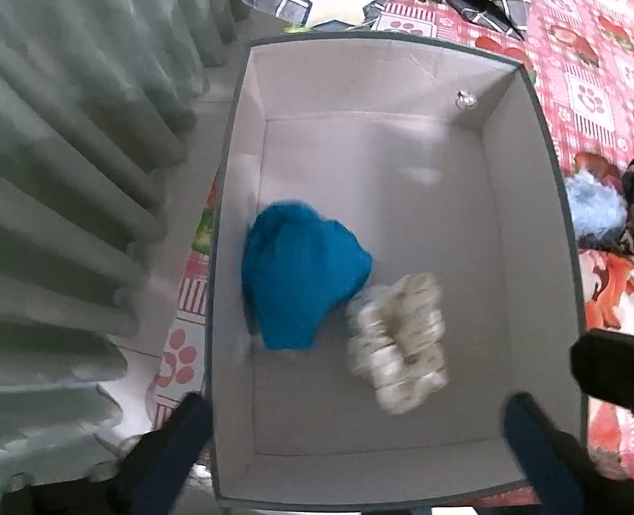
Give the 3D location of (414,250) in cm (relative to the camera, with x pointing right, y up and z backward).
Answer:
(7.4, 0.6, -26.8)

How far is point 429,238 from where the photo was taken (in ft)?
0.886

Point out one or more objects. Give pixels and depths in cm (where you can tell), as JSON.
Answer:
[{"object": "grey curtain", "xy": [35, 143]}, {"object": "blue cloth", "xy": [302, 277], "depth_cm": 21.8}, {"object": "cream polka-dot scrunchie", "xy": [401, 347], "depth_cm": 21.6}, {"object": "open white box", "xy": [535, 224], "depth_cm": 21.1}, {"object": "pink patterned cloth", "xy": [622, 91], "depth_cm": 32.6}]

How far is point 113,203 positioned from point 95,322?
0.252 meters

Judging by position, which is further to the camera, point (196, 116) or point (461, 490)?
point (196, 116)

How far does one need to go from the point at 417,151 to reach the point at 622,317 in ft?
0.707

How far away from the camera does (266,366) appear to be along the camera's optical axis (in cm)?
24.7

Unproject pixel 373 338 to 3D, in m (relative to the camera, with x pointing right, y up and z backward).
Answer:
(0.035, -0.052, -0.221)

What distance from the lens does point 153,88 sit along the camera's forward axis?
73.3cm

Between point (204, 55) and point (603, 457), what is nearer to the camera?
point (603, 457)

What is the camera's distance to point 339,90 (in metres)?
0.273

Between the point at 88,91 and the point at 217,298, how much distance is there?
0.614 m

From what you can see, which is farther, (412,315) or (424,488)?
(412,315)

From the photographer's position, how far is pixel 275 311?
0.720ft

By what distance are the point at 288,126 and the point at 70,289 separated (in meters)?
0.563

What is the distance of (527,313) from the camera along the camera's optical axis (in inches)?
8.58

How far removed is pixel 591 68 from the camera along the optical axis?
1.101 feet

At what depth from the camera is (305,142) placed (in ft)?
0.974
